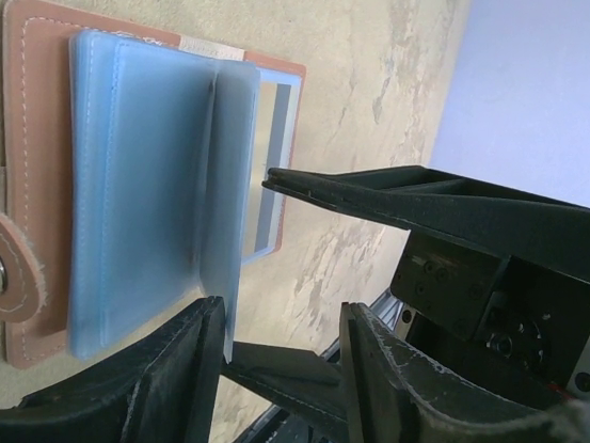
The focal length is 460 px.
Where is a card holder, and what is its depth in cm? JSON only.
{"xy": [164, 99], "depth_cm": 14.4}
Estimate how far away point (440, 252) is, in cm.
19.9
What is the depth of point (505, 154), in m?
0.730
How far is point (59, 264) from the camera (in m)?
0.142
